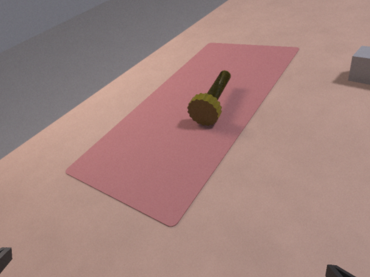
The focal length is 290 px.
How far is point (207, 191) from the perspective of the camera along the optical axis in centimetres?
33.4

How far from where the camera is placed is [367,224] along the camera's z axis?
27.2cm

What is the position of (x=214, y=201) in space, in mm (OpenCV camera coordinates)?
(33, 70, 323)

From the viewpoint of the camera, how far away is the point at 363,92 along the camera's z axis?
0.415m

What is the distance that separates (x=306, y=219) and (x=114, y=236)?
0.199 m

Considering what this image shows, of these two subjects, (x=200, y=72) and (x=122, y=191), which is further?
(x=200, y=72)

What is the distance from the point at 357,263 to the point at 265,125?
0.659 feet

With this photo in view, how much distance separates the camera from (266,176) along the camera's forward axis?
0.335 meters

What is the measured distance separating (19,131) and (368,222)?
8.098ft

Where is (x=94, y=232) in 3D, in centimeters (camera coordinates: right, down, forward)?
(-10.3, 10.7, 32.1)

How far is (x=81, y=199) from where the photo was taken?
363mm

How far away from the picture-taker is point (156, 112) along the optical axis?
1.571 ft

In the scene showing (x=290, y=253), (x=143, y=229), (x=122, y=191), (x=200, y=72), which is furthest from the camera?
(x=200, y=72)

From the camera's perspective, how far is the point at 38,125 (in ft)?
7.352

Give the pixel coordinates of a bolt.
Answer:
(208, 104)

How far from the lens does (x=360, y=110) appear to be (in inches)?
15.31

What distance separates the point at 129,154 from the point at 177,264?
0.595 feet

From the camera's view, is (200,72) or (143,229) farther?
(200,72)
